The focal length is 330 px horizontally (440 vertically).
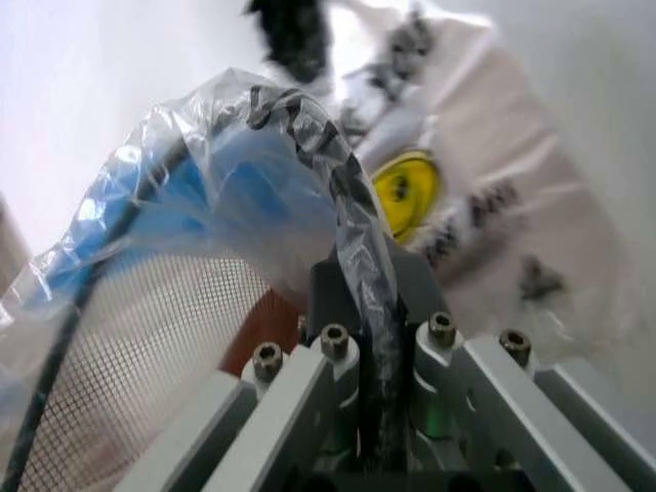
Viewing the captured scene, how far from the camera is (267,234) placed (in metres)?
0.17

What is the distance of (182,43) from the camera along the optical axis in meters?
0.47

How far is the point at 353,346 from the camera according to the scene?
0.314ft

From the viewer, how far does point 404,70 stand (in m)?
0.33

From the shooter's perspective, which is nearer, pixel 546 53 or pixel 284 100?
pixel 284 100

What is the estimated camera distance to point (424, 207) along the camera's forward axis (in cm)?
34.8

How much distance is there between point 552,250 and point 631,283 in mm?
55

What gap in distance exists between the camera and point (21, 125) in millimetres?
682

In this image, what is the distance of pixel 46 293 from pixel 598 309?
15.45 inches

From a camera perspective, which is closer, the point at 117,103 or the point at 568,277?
the point at 568,277

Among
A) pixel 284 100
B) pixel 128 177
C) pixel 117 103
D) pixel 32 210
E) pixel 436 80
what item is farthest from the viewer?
pixel 32 210

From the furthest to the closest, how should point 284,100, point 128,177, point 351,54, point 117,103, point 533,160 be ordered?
point 117,103 > point 351,54 > point 533,160 > point 128,177 > point 284,100

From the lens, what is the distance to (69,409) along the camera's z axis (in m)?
0.18

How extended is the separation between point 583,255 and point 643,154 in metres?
0.10

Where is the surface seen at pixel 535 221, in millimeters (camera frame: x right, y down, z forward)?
(185, -17, 290)

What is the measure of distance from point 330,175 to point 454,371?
0.06 m

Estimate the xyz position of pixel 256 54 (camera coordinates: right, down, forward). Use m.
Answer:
(-0.087, -0.187, 0.429)

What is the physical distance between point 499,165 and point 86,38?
0.64m

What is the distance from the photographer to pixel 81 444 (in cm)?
18.6

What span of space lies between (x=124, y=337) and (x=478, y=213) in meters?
0.31

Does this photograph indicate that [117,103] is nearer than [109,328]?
No

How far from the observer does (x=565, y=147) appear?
247 millimetres

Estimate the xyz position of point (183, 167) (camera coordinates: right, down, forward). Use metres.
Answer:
(-0.069, -0.030, 0.164)
